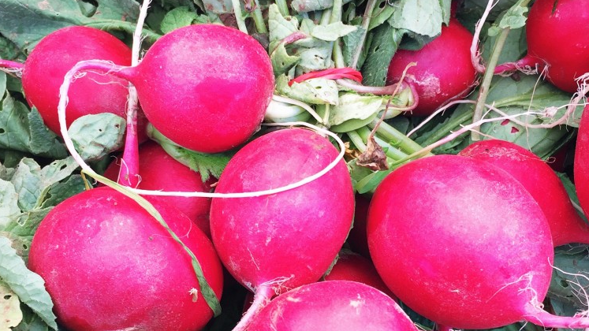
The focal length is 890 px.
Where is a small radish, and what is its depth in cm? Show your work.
Position in the image: (123, 269)
Endpoints: (36, 232), (210, 310)
Apparent size = sqrt((210 - 36)**2 + (310 - 232)**2) = 191 px
Real size ~ 4.2 cm
Depth = focal length * real size / apparent size = 890 * 4.2 / 191 = 19.6 cm
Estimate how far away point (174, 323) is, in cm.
20.0
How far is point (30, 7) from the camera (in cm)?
22.9
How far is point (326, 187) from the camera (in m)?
0.194
